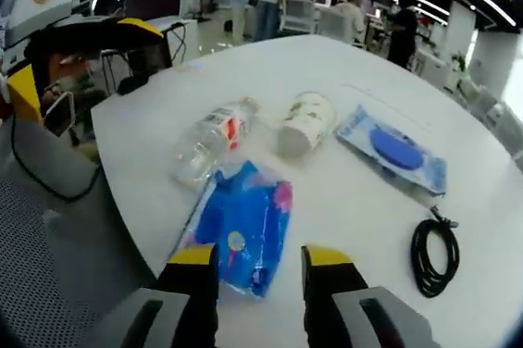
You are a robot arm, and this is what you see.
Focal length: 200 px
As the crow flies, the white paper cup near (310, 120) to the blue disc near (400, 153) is 0.17m.
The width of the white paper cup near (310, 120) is 0.06m.
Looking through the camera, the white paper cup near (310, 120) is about 0.25m away.
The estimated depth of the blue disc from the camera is 0.26m.
